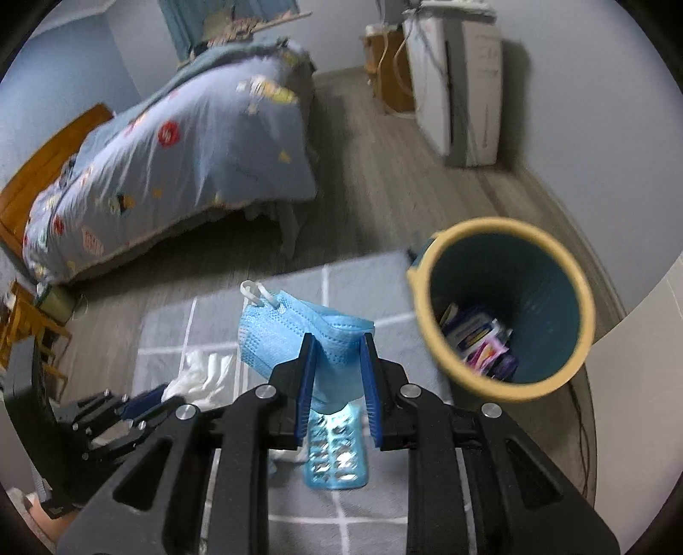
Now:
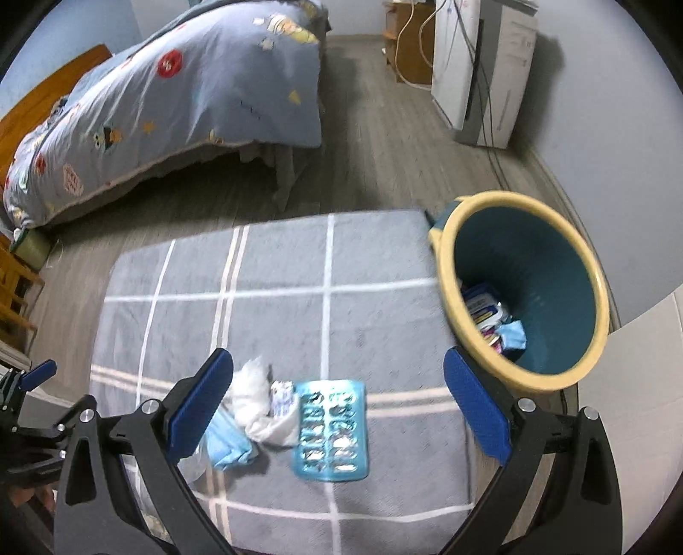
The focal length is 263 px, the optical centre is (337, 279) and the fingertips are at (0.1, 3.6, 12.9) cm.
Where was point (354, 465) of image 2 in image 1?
[355, 475]
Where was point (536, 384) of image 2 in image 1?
[515, 393]
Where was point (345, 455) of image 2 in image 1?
[347, 466]
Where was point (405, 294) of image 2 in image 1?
[391, 329]
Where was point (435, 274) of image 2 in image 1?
[414, 308]
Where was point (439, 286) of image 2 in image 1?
[416, 319]
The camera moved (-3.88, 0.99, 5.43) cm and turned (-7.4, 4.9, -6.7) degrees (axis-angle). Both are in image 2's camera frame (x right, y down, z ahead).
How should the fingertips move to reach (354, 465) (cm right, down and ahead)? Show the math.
In image 1: (355, 475)
Lens distortion: too large to triangulate
Estimated depth ≈ 19.1 cm
Right of the camera ≈ 1.5 cm
Down from the camera ≈ 16.6 cm
From the fingertips = (right, down, depth) − fingertips = (1.5, 16.6, 19.1) − (0.1, 3.6, 12.9) = (1.4, 13.0, 6.2) cm
If I closed now, would that point be between the fingertips? no
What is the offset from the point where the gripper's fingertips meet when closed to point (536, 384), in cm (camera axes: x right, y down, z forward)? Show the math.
In image 1: (515, 393)
Lens distortion: too large to triangulate
Estimated depth ≈ 18.0 cm
Right of the camera ≈ 18.8 cm
Down from the camera ≈ 9.9 cm
From the fingertips = (right, down, depth) − fingertips = (18.8, 9.9, 18.0) − (0.1, 3.6, 12.9) = (18.7, 6.3, 5.1) cm
If I closed now, would that point be between the fingertips? no
